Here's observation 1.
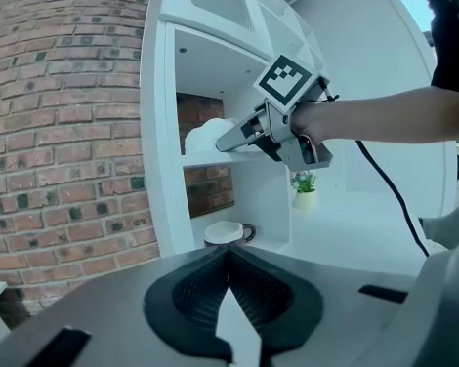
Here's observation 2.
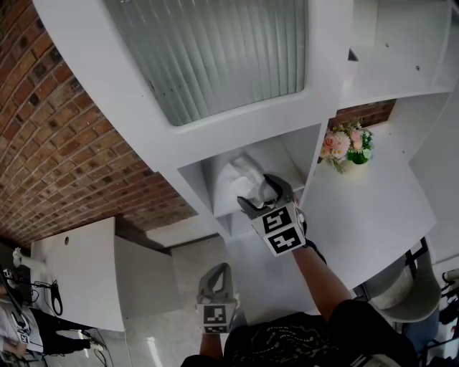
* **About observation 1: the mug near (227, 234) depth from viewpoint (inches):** 12.9
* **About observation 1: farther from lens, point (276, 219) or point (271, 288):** point (276, 219)
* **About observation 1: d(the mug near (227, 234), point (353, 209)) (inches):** 22.5
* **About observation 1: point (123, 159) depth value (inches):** 15.3
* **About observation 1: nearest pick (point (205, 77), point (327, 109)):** point (327, 109)
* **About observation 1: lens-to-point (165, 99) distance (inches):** 7.0
